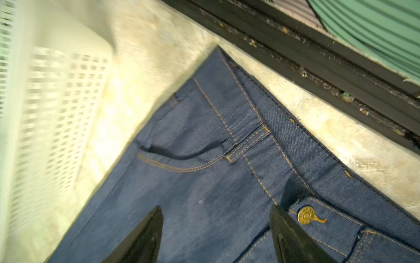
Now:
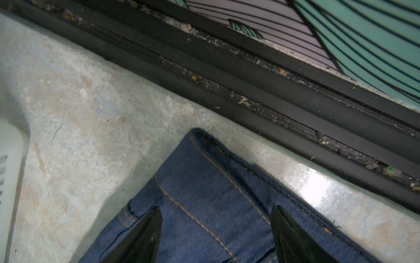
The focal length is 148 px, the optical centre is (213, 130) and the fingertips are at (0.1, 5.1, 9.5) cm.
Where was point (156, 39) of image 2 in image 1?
out of view
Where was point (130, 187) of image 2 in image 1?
[173, 91]
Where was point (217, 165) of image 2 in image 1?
[229, 69]
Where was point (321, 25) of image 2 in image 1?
out of view
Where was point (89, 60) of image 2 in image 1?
[160, 5]
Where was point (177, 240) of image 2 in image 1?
[199, 119]
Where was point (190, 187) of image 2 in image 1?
[212, 81]
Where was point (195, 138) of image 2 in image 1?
[220, 50]
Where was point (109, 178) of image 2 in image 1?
[160, 84]
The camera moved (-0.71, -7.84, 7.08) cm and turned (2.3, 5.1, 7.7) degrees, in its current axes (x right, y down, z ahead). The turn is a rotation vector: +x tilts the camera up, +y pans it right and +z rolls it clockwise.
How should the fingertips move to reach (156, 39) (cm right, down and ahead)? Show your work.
Match in image 1: out of view, so can't triangulate
Depth by eye ≈ 11.8 cm
Right of the camera ≈ -4.6 cm
Down from the camera ≈ -6.8 cm
From the fingertips = (right, down, depth) - fingertips = (-4.6, -6.8, 11.8) - (0.1, 5.1, 9.5) = (-4.7, -11.9, 2.3) cm
Would closing now pinch that exact spot? no
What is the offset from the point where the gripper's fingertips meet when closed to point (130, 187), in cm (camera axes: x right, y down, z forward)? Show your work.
Match in image 1: (173, 91)
Lens distortion: small, but non-square pixels can throw off triangulation
Depth by eye ≈ 12.4 cm
Right of the camera ≈ -7.0 cm
Down from the camera ≈ 4.5 cm
From the fingertips = (right, down, depth) - fingertips = (-7.0, 4.5, 12.4) - (0.1, 5.1, 9.5) = (-7.1, -0.6, 2.9) cm
Would closing now pinch that exact spot? no
